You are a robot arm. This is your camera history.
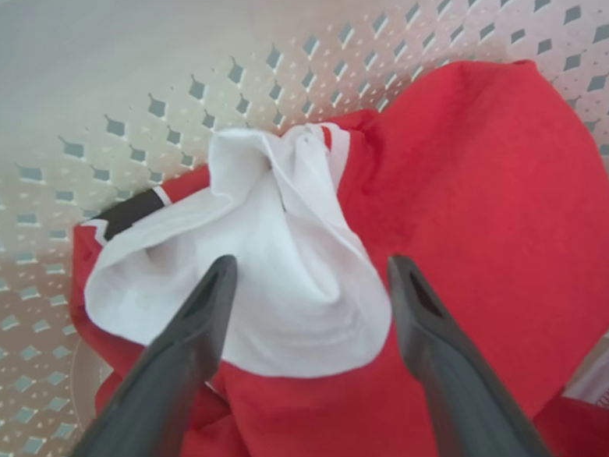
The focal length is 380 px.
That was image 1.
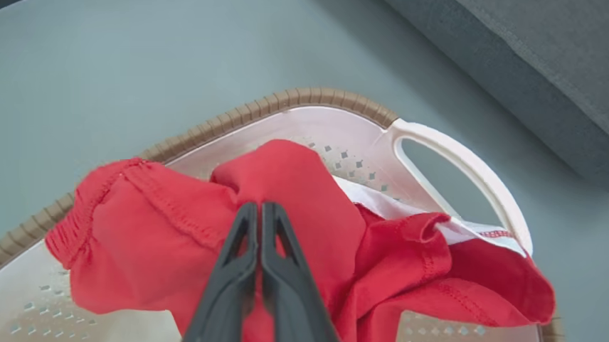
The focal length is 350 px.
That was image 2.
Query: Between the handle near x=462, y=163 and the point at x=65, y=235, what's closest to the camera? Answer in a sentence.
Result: Of the handle near x=462, y=163 and the point at x=65, y=235, the camera is closer to the point at x=65, y=235.
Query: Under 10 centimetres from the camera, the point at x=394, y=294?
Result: No.
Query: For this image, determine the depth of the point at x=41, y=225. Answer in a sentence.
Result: Judging by eye, the point at x=41, y=225 is 15.3 centimetres from the camera.
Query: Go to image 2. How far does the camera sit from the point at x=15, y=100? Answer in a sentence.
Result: The camera's distance to the point at x=15, y=100 comes out to 32.4 centimetres.
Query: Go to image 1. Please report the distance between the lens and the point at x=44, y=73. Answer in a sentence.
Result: From where the picture was taken, the point at x=44, y=73 is about 9.3 centimetres away.
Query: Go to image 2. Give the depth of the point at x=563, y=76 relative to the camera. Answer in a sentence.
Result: The point at x=563, y=76 appears at a camera distance of 33.2 centimetres.
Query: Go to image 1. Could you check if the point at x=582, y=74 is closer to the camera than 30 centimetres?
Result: Yes.
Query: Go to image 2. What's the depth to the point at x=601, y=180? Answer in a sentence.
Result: Judging by eye, the point at x=601, y=180 is 37.1 centimetres from the camera.
